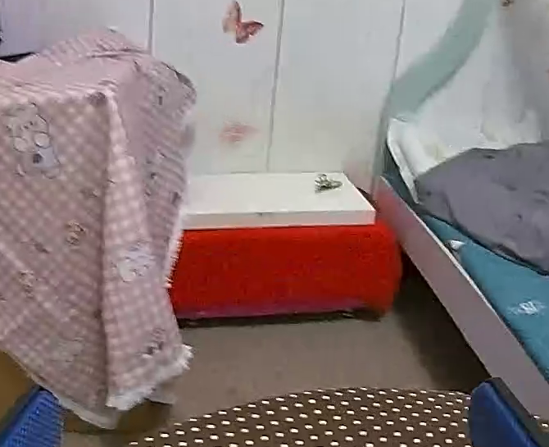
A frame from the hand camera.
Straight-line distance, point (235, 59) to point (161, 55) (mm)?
The distance is about 229 millimetres.
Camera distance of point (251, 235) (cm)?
It's 139 centimetres away.
